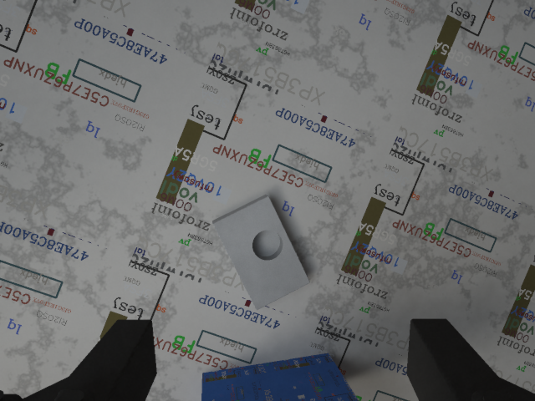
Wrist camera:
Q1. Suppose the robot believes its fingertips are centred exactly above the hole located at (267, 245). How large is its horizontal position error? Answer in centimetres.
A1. about 4.0 cm

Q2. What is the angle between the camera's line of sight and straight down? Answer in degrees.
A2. about 9 deg

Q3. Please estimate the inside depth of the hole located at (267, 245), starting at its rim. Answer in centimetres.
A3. about 1.5 cm

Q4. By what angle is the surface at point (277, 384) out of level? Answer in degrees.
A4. about 90 deg

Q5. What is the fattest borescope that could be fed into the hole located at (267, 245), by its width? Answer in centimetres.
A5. about 2.7 cm

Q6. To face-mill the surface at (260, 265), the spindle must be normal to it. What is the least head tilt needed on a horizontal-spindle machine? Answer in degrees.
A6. about 90 deg

